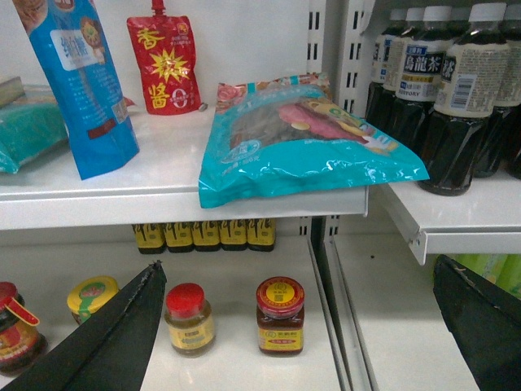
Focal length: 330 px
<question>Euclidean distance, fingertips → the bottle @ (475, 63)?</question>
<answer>roughly 36.0 centimetres</answer>
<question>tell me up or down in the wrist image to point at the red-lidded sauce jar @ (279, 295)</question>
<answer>down</answer>
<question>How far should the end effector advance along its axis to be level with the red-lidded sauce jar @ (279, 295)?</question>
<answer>roughly 26.3 centimetres</answer>
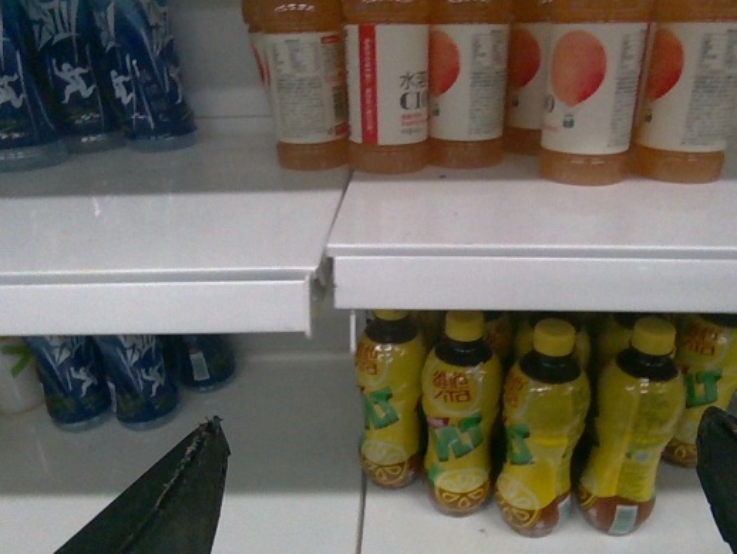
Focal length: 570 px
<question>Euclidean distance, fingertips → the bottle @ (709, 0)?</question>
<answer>roughly 39.2 centimetres</answer>
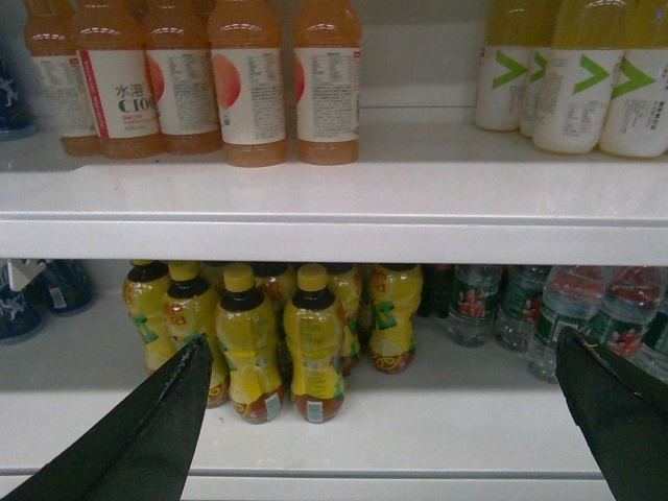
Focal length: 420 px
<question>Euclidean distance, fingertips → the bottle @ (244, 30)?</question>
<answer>roughly 35.3 centimetres</answer>
